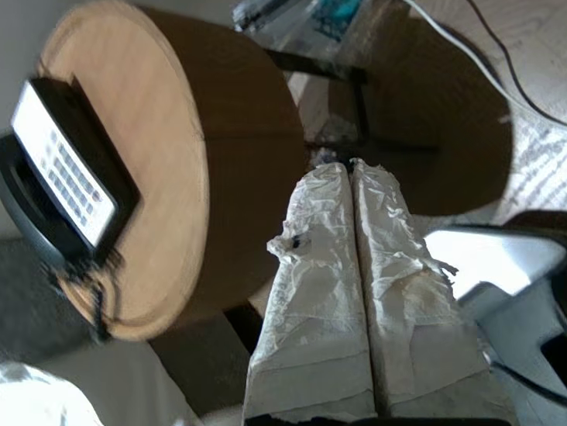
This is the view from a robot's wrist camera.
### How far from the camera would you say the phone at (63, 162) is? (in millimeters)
approximately 579 millimeters

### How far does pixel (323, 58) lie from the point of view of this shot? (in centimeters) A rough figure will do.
approximately 91 centimeters

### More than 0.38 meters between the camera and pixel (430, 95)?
yes

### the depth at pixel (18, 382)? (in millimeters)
approximately 876 millimeters

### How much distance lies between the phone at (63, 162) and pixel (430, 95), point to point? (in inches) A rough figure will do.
approximately 26 inches

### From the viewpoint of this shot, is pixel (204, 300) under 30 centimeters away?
no

